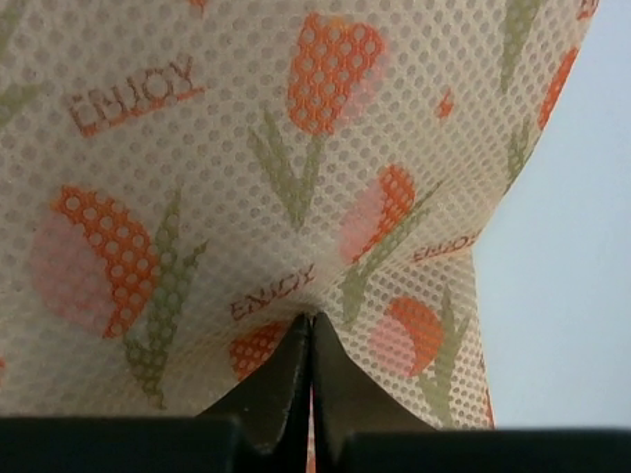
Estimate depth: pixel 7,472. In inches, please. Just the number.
1.2
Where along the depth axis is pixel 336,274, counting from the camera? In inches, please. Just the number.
5.8
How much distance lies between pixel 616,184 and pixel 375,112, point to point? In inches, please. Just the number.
5.2
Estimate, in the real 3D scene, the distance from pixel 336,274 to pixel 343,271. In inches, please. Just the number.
0.1
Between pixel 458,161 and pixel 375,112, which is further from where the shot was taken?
pixel 458,161
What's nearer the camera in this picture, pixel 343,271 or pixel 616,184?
pixel 343,271
